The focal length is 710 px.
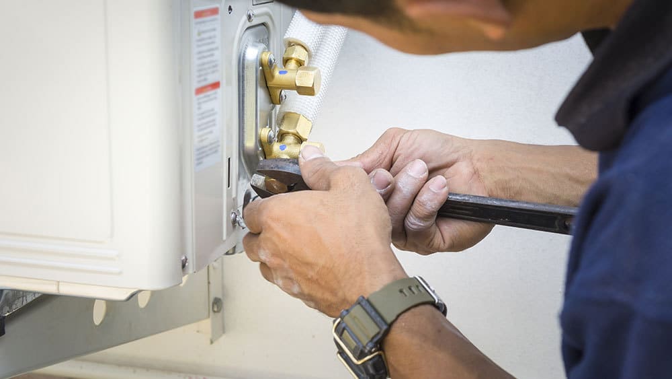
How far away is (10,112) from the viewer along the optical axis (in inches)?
21.6

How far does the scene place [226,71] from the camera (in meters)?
0.61

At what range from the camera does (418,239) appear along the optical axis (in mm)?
719

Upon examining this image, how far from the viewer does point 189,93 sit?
0.55 m

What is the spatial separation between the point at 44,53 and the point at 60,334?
0.34 m

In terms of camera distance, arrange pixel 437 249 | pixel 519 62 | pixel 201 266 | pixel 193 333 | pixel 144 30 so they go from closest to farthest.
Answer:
pixel 144 30, pixel 201 266, pixel 437 249, pixel 519 62, pixel 193 333

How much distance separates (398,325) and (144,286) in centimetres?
20

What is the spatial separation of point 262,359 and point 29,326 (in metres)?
0.46

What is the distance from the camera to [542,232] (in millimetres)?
963

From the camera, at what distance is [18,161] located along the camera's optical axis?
56 centimetres

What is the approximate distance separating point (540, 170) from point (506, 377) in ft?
1.02

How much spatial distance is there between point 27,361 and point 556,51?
71 centimetres

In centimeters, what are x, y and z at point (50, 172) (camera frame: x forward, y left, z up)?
(55, 22, 1)

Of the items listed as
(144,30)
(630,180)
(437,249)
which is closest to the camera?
(630,180)

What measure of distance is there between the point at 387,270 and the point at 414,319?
0.04 m

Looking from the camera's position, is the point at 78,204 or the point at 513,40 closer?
the point at 513,40

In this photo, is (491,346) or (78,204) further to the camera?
(491,346)

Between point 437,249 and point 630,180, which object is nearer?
point 630,180

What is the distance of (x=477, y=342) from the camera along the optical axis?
3.31 ft

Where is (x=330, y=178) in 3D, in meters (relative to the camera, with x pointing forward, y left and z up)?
(0.61, 0.00, 0.01)

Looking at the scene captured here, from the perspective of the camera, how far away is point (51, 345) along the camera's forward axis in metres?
0.73

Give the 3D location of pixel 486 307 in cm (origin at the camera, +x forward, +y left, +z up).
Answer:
(100, -21, -16)

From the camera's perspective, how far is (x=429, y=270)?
3.31 ft
